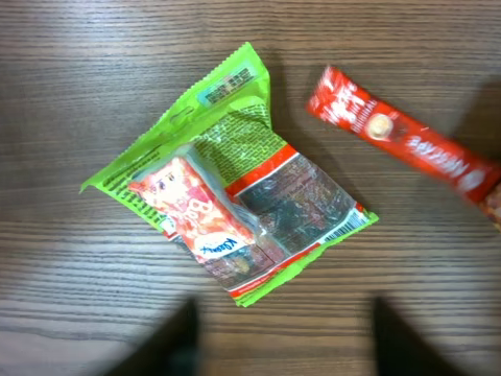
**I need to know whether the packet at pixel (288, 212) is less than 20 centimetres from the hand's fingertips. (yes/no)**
Yes

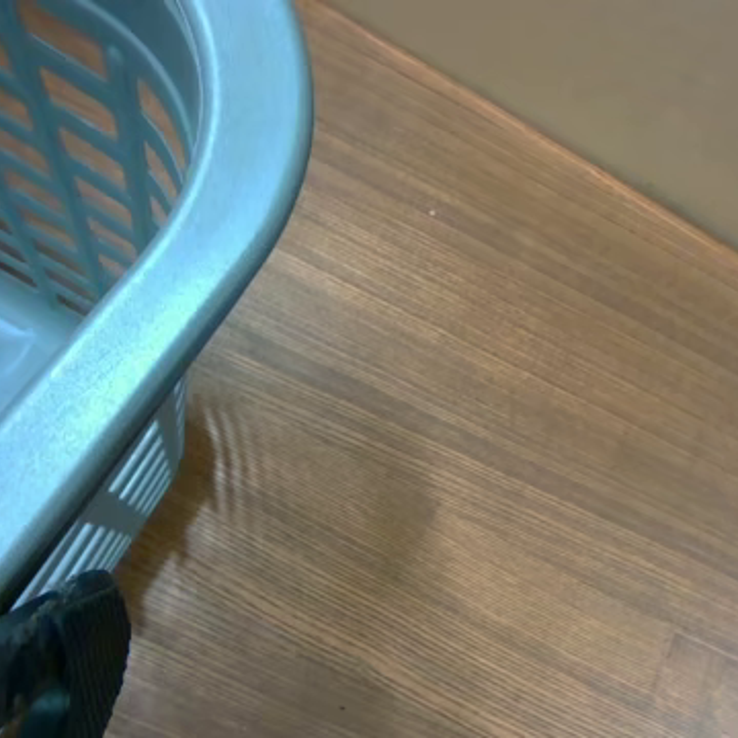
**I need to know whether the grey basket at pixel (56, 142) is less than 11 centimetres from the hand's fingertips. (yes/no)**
No

